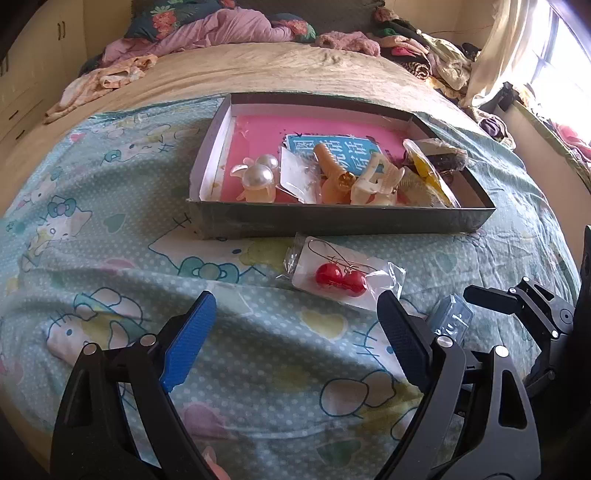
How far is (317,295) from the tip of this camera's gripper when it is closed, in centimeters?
2.0

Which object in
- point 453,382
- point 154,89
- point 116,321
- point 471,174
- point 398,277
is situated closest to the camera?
point 453,382

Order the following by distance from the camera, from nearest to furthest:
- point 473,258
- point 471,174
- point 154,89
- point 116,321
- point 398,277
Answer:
point 116,321 → point 398,277 → point 473,258 → point 471,174 → point 154,89

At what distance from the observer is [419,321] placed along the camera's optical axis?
8.1 centimetres

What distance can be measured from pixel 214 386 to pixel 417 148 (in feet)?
0.848

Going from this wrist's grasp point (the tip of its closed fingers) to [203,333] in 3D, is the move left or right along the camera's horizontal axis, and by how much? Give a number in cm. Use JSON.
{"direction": "left", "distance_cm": 4.2}

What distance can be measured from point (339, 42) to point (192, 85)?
1119mm

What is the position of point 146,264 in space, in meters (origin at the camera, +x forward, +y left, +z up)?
(0.140, 0.108, -0.021)

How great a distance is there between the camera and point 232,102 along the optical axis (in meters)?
0.276

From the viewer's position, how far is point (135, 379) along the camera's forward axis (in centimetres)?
4.7

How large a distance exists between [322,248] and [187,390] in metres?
0.132

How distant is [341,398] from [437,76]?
76.25 inches

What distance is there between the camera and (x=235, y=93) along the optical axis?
0.880 feet

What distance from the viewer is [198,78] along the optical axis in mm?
423

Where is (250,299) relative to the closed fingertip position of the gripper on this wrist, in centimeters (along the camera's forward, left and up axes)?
(0.2, 2.6, -0.4)

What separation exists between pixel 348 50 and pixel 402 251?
1437 millimetres

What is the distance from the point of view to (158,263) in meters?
0.143

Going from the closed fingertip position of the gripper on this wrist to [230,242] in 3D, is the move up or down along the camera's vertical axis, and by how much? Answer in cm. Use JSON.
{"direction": "up", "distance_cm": 2.9}

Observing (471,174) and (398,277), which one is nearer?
(398,277)

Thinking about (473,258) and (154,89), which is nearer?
(473,258)

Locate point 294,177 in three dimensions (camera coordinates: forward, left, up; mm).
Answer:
(185, 0, 48)

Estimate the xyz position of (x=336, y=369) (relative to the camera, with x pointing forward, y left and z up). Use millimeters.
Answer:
(120, -25, -82)

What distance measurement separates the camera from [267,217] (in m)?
0.150

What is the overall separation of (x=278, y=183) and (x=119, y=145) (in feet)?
0.837

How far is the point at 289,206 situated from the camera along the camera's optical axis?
142 mm

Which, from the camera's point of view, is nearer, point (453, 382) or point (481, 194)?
point (453, 382)

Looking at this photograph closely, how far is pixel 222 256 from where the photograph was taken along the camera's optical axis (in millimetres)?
156
